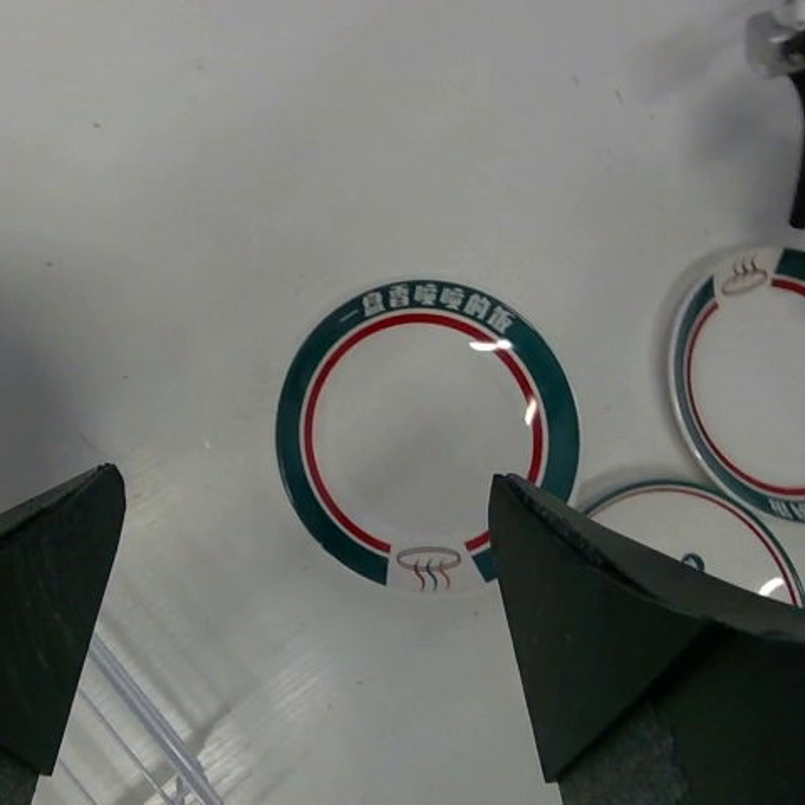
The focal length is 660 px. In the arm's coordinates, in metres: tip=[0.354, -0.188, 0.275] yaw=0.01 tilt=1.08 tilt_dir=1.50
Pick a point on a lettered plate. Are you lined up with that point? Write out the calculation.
Lettered plate: at (685, 520)
Going straight down, the gripper lands at: (257, 516)
Error right in the image ≈ 0.294 m
Error up in the image ≈ 0.002 m
Image right, in the arm's axes = (cos(yaw), sin(yaw)) = (cos(0.01), sin(0.01)) = (1.000, 0.010)
Image up, in the arm's axes = (-sin(yaw), cos(yaw)) = (-0.010, 1.000)
Move = error right × image right + error up × image up = 0.294 × (1.000, 0.010) + 0.002 × (-0.010, 1.000) = (0.294, 0.005) m
Target = tip + move = (0.354, -0.188) + (0.294, 0.005) = (0.648, -0.183) m
Distance to move = √(0.294² + 0.005²) = 0.294 m
Lined up (within 0.02 m)? 0.294 ≥ 0.02, so no
